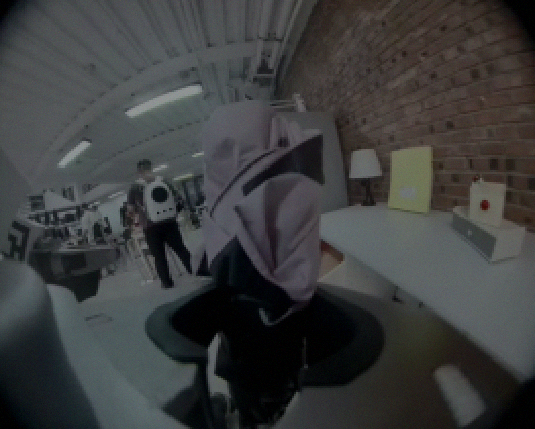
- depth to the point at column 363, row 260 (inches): 15
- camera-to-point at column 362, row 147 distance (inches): 34
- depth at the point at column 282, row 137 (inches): 3
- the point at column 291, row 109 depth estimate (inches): 59
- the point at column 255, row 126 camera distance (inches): 3
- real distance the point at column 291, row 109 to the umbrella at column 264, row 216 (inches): 77
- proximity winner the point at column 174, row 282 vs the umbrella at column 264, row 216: umbrella at column 264, row 216
